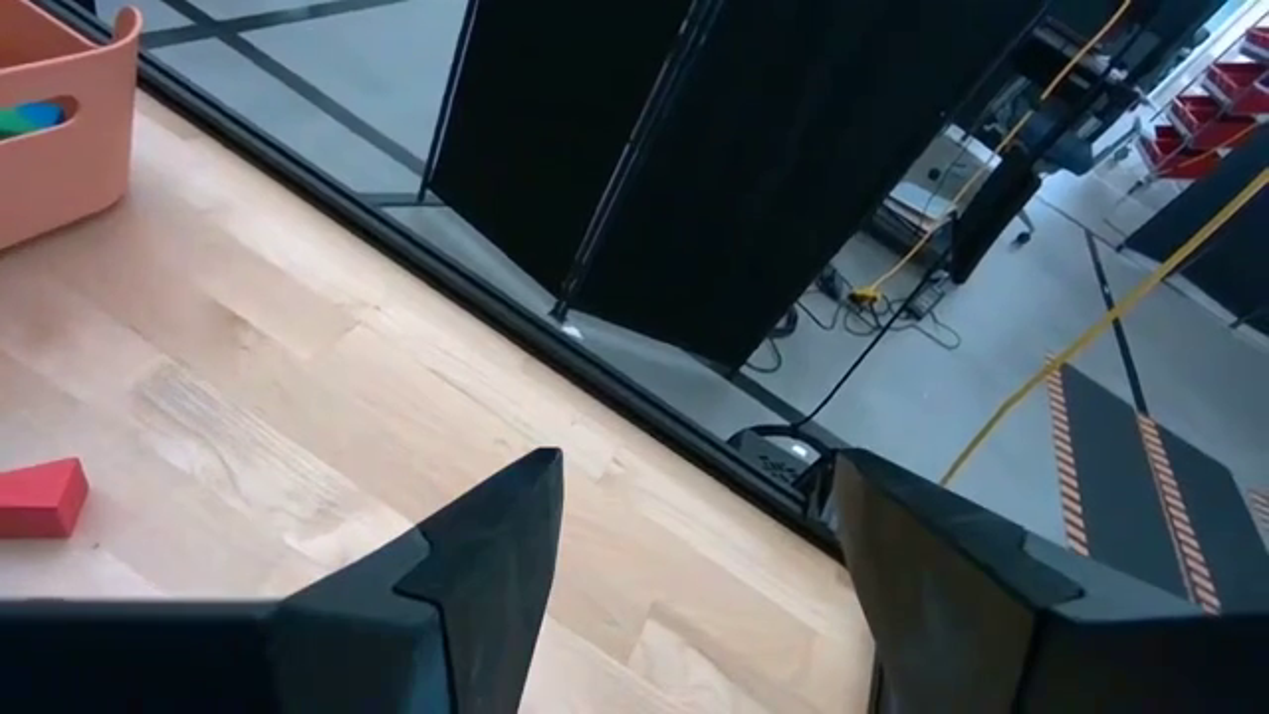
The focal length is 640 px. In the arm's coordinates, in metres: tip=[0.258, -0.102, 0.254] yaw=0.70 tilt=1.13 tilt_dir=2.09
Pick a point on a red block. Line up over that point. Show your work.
Red block: at (42, 488)
Spot straight below the gripper: below the image
Error right in the image ~ -0.200 m
Error up in the image ~ 0.085 m
Image right, in the arm's axes = (cos(yaw), sin(yaw)) = (cos(0.70), sin(0.70)) = (0.765, 0.644)
Image up, in the arm's axes = (-sin(yaw), cos(yaw)) = (-0.644, 0.765)
Move = error right * image right + error up * image up = -0.200 * (0.765, 0.644) + 0.085 * (-0.644, 0.765) = (-0.208, -0.064) m
New position = tip + move = (0.258, -0.102) + (-0.208, -0.064) = (0.050, -0.166) m
Length of the move = sqrt((-0.208)**2 + (-0.064)**2) = 0.218 m
Lined up to begin with (within 0.02 m)? 0.218 >= 0.02, so no
